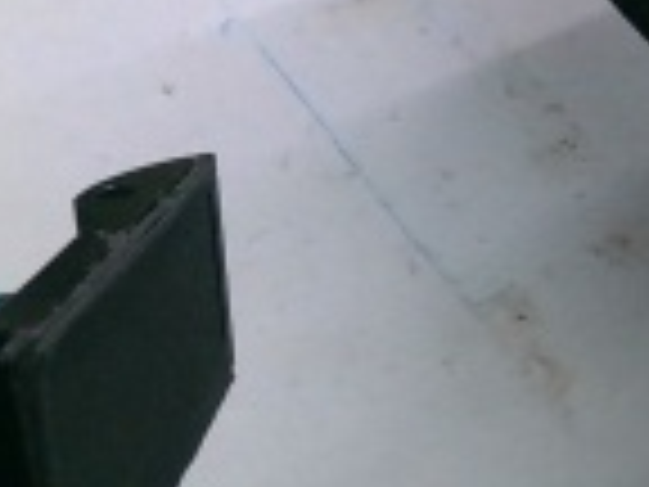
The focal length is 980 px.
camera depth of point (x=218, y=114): 12.3 in
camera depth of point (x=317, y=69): 12.6 in
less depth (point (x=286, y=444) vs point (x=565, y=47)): Point (x=286, y=444)
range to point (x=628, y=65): 11.7 in
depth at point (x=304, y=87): 12.4 in
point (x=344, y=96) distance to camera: 12.2 in
